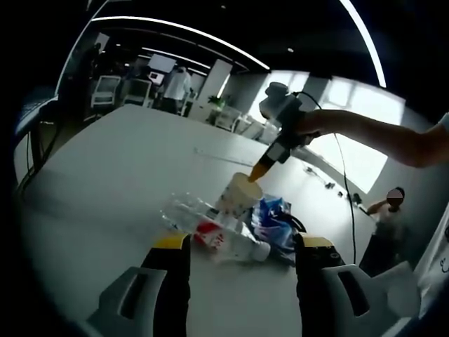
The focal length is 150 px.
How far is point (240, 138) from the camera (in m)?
1.087
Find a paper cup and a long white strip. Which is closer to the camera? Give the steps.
Paper cup: pixel (242, 194), depth ~ 23.7 cm
Long white strip: pixel (228, 45), depth ~ 295.2 cm
Compare the depths: 23.7 < 295.2
Closer: paper cup
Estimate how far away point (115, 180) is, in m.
0.216
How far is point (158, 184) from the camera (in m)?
0.278
